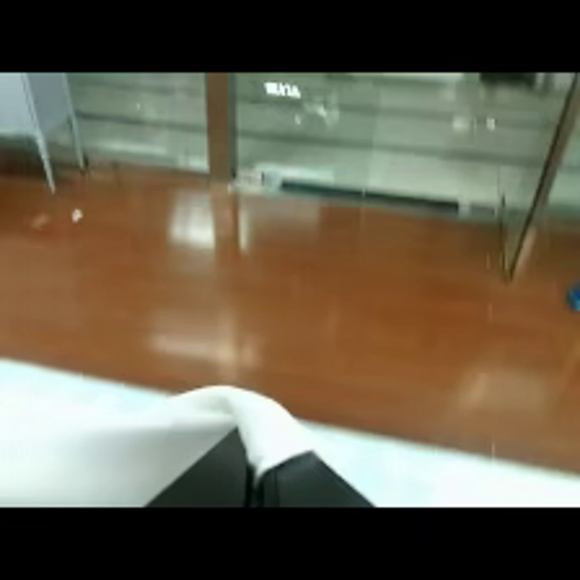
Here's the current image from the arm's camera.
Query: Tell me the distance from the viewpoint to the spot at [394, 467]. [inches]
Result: 34in
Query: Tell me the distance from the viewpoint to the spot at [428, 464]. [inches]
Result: 34in
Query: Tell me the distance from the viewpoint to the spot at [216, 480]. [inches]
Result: 6in
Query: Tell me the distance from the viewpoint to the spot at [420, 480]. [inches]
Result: 33in
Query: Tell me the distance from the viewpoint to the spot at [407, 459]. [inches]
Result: 34in
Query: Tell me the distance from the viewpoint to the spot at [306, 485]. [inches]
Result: 6in
